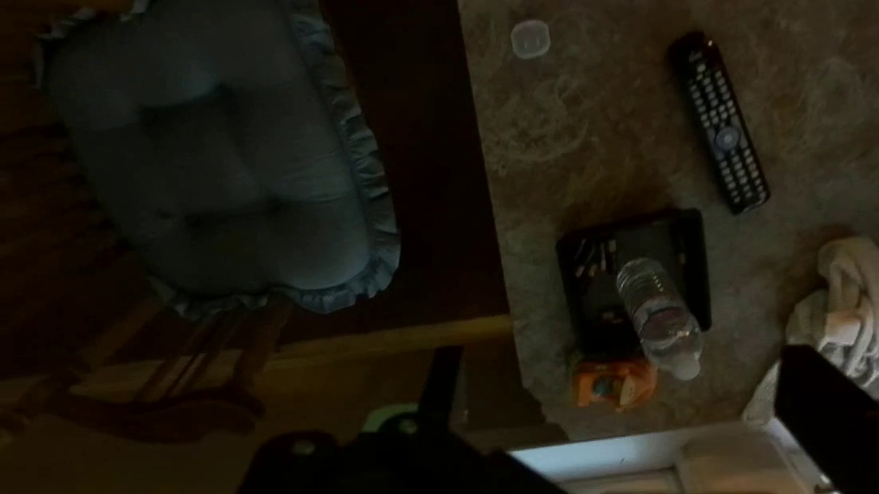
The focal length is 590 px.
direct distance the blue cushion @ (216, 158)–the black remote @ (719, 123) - 639mm
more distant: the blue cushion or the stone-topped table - the blue cushion
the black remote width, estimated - 49mm
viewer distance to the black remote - 637mm
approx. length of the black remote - 211mm
